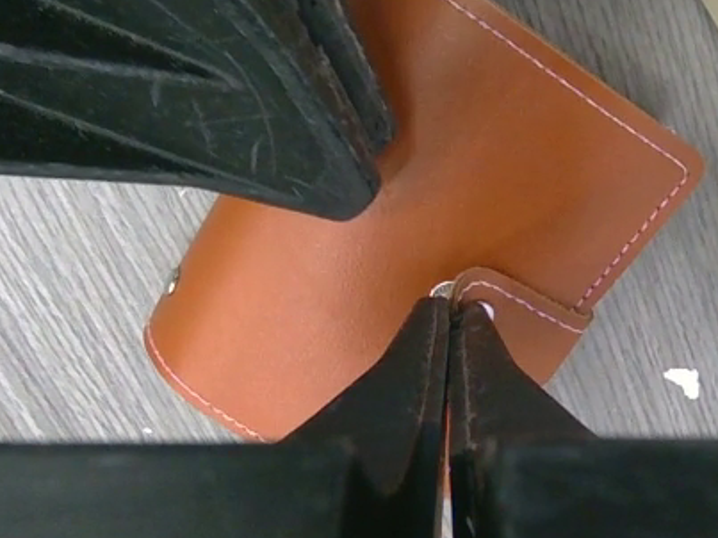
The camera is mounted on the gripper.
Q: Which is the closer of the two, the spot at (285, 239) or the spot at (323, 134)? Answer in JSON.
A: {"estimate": "spot at (323, 134)"}
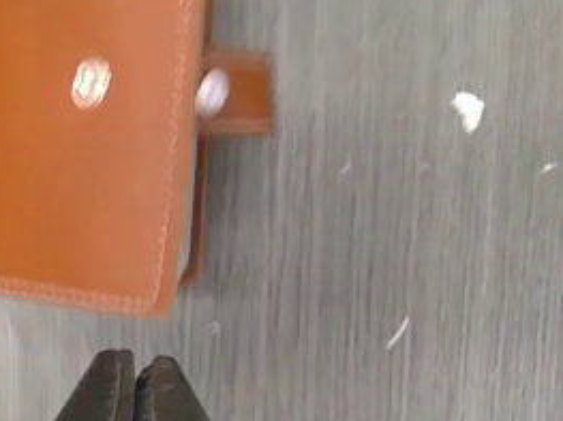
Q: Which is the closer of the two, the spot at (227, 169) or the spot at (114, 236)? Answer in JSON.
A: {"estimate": "spot at (114, 236)"}
